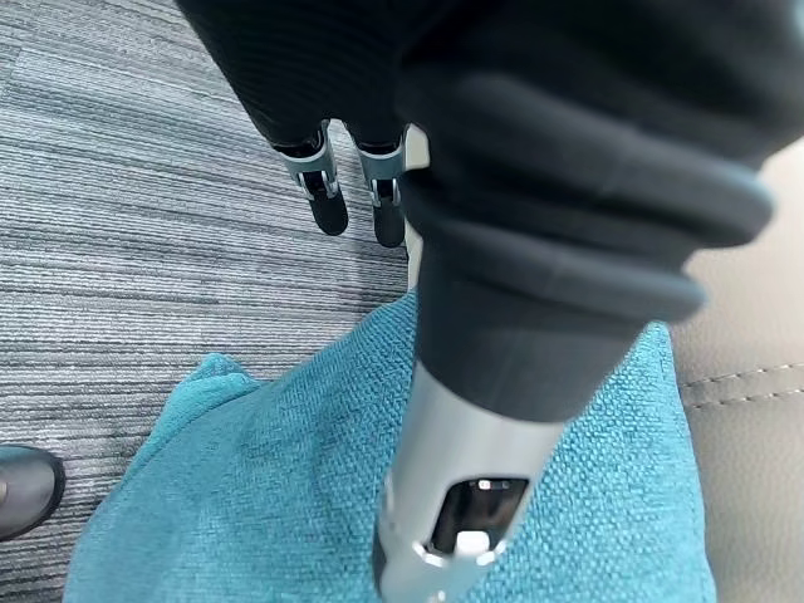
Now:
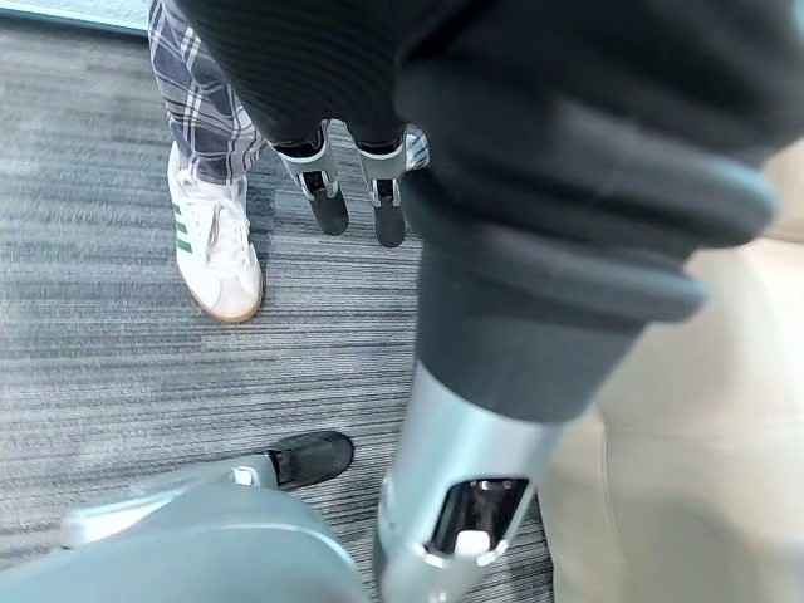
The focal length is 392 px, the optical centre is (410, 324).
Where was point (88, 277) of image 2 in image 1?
out of view
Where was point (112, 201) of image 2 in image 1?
out of view
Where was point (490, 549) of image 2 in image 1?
on the gripper
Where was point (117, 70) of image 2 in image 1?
out of view
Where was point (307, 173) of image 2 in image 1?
on the gripper
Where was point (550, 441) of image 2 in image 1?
on the gripper
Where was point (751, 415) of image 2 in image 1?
out of view
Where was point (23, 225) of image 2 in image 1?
out of view
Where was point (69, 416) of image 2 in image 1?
out of view
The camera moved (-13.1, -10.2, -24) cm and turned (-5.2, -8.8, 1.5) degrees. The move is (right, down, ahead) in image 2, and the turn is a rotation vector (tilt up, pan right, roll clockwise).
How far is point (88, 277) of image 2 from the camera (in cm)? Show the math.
In image 1: out of view, so can't triangulate
Estimated depth ~ 52.8 cm
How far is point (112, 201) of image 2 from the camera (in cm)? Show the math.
In image 1: out of view, so can't triangulate
Estimated depth ~ 56.0 cm
